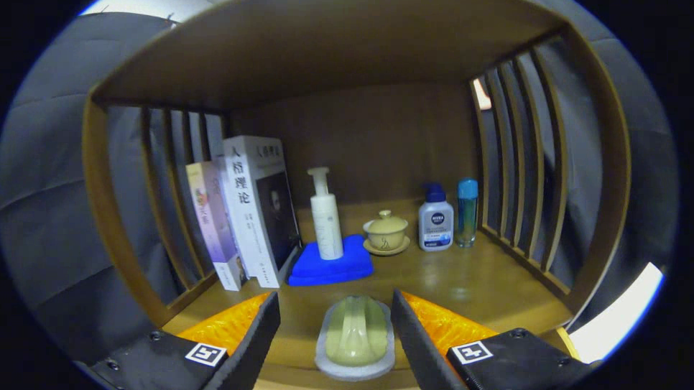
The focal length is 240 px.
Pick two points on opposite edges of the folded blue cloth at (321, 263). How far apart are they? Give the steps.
Physical size ≈ 13.0 cm
Endpoints: (292, 269), (369, 254)
Apparent size = √((369 - 292)² + (269 - 254)²) = 78 px
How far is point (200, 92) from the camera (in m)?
0.282
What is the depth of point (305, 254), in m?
0.415
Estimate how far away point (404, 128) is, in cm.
43.9
